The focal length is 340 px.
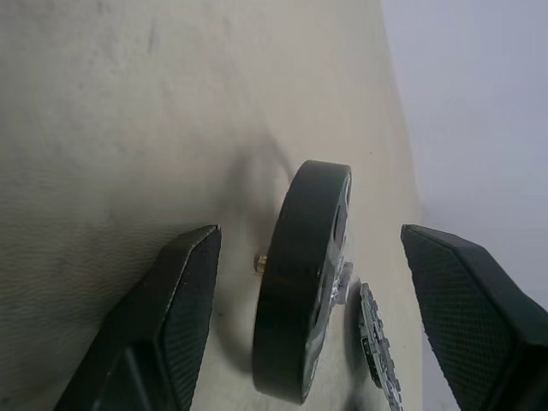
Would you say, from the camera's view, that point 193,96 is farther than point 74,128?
Yes

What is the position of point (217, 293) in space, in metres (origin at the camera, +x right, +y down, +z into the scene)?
(-0.017, 0.026, 0.104)

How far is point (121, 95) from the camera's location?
78 mm

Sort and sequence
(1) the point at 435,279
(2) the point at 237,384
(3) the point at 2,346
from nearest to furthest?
(3) the point at 2,346, (1) the point at 435,279, (2) the point at 237,384

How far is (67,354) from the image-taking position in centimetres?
6.6

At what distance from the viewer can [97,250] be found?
71 millimetres

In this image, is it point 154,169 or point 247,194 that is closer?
point 154,169

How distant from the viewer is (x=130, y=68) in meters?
0.080

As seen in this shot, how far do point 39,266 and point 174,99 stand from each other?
5.4 centimetres

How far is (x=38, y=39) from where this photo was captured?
6.2 centimetres

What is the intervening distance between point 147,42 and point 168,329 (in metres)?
0.070

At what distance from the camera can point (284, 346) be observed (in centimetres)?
8.2

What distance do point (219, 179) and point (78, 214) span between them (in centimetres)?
4.8

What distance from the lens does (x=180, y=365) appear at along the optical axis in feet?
0.219

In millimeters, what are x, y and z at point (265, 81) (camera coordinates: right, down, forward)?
(-4, -54, 143)

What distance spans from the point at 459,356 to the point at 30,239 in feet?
0.293

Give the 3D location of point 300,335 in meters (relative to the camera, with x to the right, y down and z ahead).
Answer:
(0.006, 0.030, 0.079)

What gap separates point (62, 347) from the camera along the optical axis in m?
0.065

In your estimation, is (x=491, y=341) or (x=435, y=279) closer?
(x=491, y=341)

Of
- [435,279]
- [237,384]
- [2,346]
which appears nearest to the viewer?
[2,346]

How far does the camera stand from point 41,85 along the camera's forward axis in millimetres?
63

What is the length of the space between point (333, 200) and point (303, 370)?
44 millimetres
